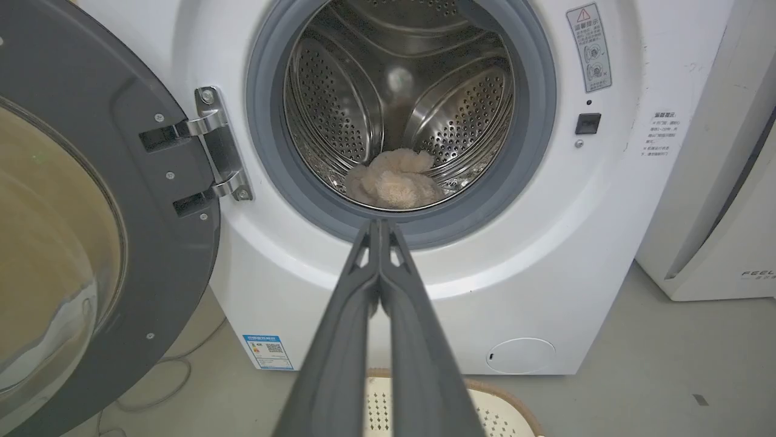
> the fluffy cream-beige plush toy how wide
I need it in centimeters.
14.8
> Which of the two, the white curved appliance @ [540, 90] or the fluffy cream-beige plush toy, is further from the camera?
fluffy cream-beige plush toy
